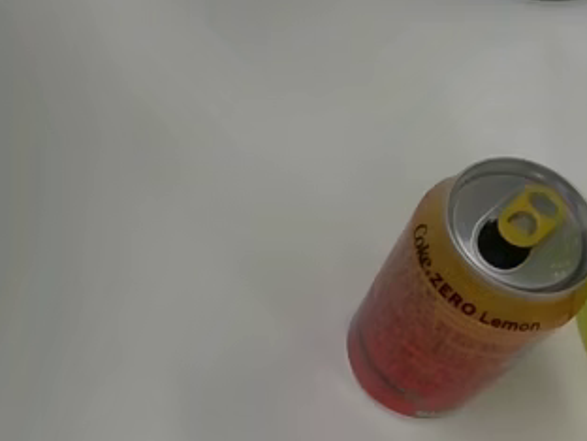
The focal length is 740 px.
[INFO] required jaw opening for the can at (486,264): 0.060 metres.
